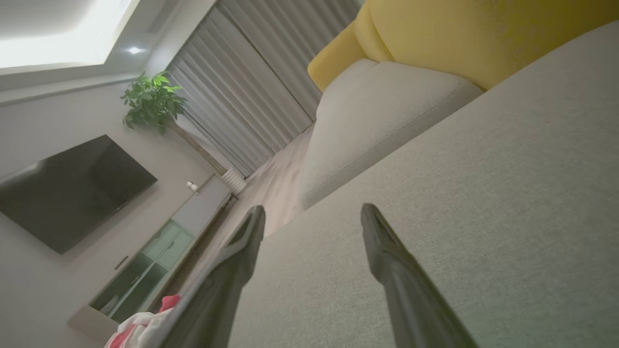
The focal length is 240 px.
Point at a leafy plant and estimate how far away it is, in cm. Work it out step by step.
Position in the image: (152, 98)
Edges: (128, 127), (171, 83)
Apparent size = sqrt((171 - 128)**2 + (127 - 83)**2) = 62 px
Physical size ~ 81.7 cm
Depth = focal length * physical size / apparent size = 240 * 81.7 / 62 = 316.3 cm
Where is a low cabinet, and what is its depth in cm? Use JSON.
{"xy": [165, 252], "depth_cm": 217.4}
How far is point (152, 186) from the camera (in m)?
2.803
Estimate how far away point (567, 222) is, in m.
0.161
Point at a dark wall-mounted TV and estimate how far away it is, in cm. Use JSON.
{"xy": [67, 193], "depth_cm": 199.8}
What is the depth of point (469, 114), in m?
0.352
